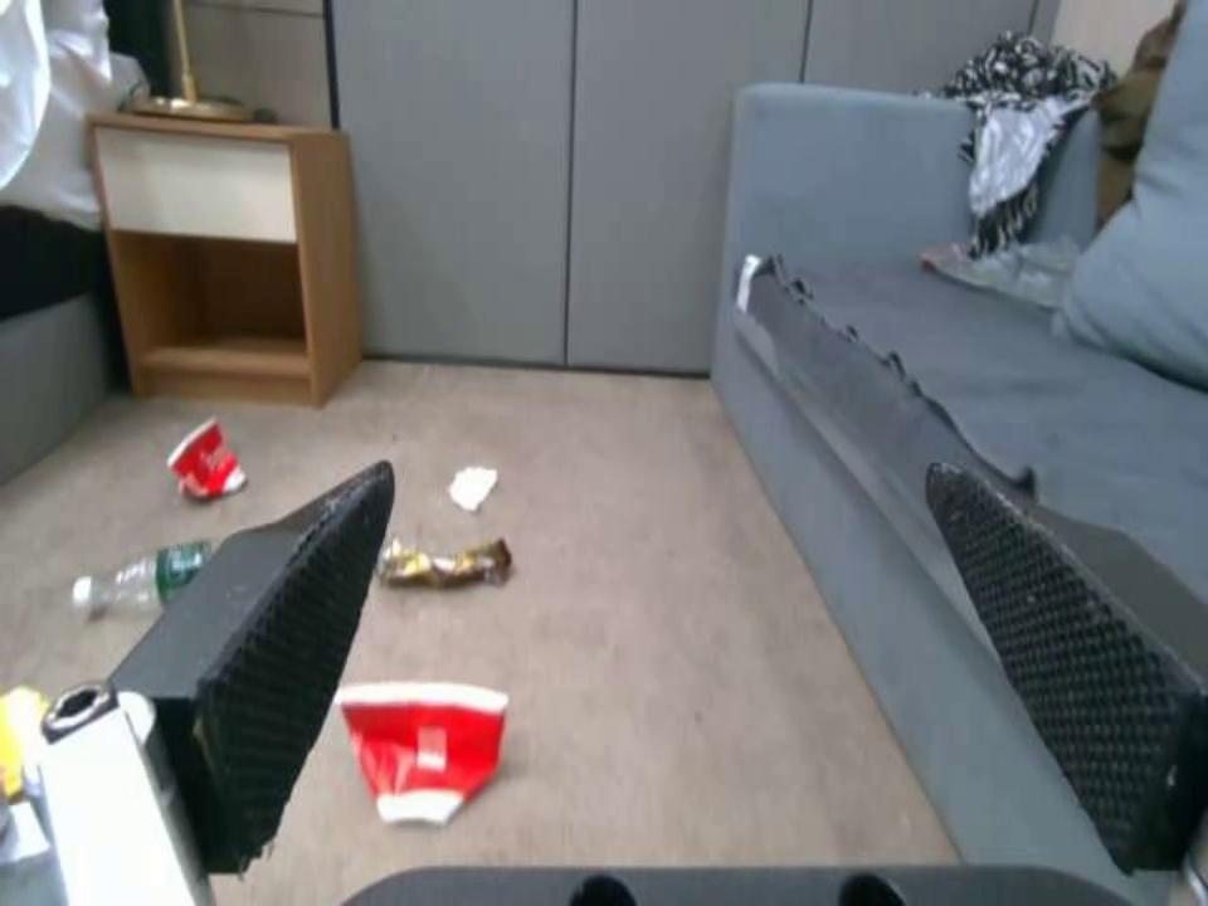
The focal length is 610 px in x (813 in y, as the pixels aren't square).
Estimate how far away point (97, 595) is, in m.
0.745
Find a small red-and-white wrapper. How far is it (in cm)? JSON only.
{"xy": [425, 738], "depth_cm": 57.3}
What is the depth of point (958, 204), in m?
1.395
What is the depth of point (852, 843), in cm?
55.9
